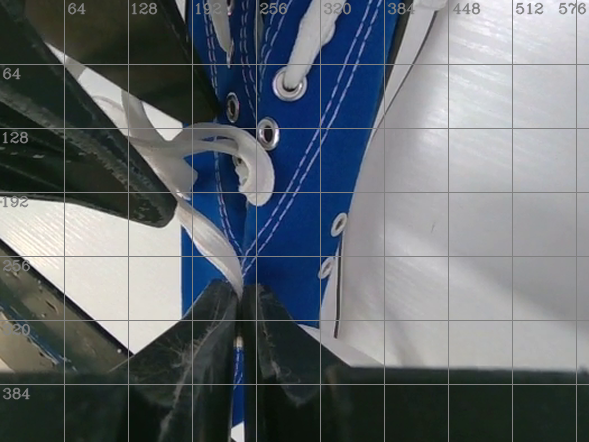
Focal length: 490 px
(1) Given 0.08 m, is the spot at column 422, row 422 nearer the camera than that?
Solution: yes
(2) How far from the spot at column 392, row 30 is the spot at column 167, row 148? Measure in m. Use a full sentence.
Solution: The spot at column 392, row 30 lies at a distance from the spot at column 167, row 148 of about 0.077 m.
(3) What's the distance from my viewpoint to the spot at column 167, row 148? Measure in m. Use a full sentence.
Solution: Relative to the camera, the spot at column 167, row 148 sits at a depth of 0.157 m.
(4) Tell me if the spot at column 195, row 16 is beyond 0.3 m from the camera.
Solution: no
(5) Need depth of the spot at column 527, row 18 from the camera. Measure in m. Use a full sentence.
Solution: From the viewpoint of this photo, the spot at column 527, row 18 is 0.151 m away.
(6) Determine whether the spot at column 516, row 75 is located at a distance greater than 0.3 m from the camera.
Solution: no
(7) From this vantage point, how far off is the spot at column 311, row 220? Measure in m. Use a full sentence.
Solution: The spot at column 311, row 220 appears at a camera distance of 0.156 m.
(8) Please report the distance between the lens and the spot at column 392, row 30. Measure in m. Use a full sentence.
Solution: The spot at column 392, row 30 sits 0.142 m from the camera.
